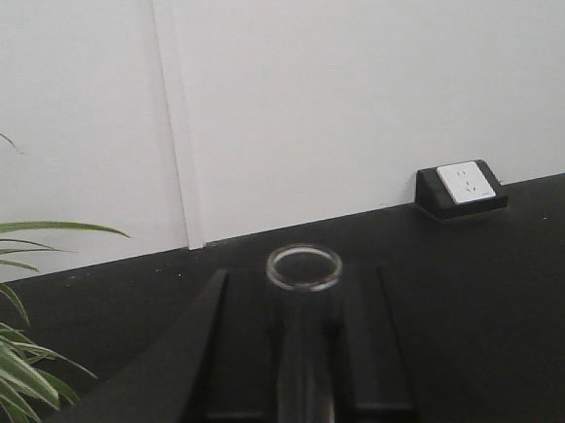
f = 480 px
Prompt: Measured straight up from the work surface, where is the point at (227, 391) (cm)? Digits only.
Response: 34.8

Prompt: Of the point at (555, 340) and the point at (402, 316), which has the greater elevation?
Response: point at (402, 316)

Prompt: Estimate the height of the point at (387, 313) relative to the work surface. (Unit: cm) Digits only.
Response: 34.7

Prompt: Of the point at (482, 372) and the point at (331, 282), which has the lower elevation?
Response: point at (482, 372)

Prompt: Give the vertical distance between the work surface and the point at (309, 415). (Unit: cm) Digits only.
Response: 32.9

